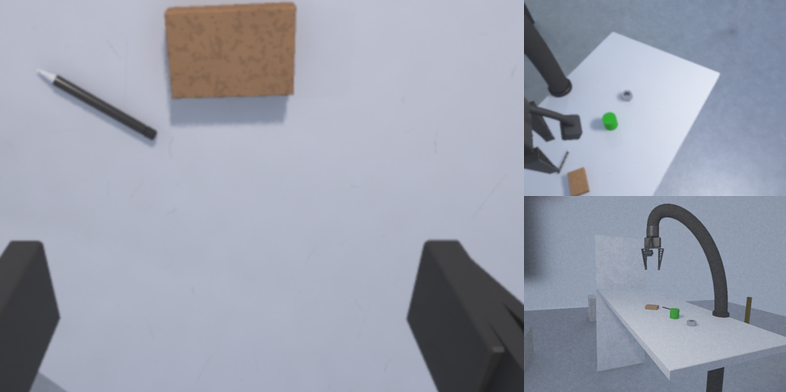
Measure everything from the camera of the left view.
left/right shift for the pen = 84 mm left
end effector to the pen axial = 228 mm
fingertips to the box = 213 mm
